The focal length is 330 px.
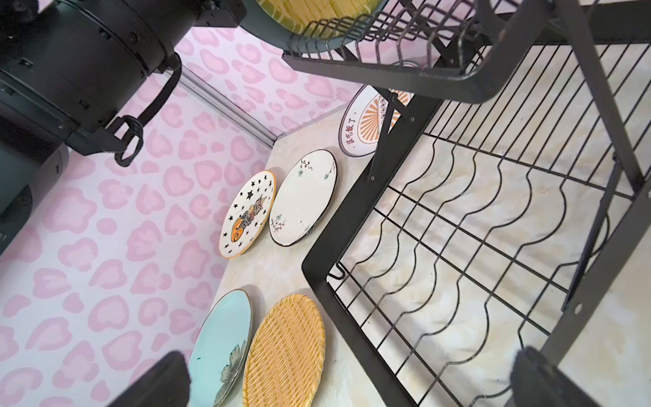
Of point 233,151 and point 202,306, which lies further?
point 233,151

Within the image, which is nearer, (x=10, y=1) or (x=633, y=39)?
(x=10, y=1)

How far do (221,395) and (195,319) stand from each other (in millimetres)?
308

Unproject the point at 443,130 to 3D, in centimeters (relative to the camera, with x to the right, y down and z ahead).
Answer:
(16.6, -9.6, 44.7)

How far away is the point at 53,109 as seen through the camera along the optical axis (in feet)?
0.589

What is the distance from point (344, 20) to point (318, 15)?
27 millimetres

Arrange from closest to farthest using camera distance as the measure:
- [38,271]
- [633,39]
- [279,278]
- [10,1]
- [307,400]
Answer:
1. [10,1]
2. [633,39]
3. [307,400]
4. [279,278]
5. [38,271]

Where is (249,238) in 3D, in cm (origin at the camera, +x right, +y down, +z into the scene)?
(-17.0, 7.2, 77.3)

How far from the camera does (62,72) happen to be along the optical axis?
176mm

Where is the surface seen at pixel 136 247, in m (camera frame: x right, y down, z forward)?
(-0.420, 0.089, 0.781)

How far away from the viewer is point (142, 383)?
8.7 cm

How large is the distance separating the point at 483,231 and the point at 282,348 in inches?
13.54

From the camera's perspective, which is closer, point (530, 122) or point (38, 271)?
point (530, 122)

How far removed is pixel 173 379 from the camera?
0.096 m

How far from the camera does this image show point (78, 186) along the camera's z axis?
0.723 metres

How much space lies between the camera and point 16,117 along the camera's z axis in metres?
0.182

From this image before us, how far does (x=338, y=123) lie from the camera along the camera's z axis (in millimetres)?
728

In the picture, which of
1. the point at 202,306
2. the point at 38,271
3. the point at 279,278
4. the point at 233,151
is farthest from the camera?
the point at 233,151

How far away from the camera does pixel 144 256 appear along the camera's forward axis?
790 mm

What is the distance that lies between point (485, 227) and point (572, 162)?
9.9cm

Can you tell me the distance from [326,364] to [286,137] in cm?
59.4

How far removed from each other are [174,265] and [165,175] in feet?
0.663

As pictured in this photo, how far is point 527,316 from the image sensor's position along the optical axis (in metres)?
0.281
